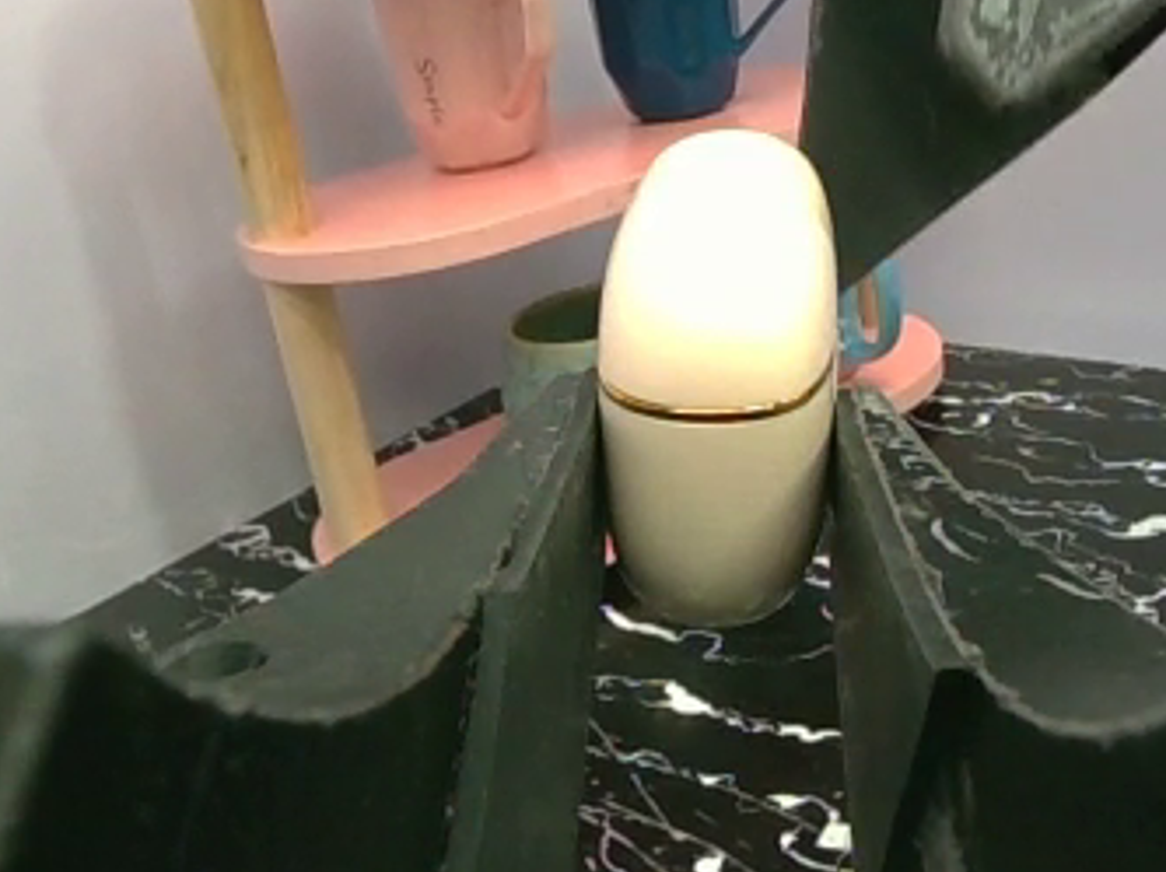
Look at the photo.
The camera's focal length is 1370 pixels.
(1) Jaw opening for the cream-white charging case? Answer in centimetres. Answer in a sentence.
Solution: It's about 2.2 centimeters across.
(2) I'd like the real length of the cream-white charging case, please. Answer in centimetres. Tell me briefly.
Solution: Best guess, 4.9 centimeters.
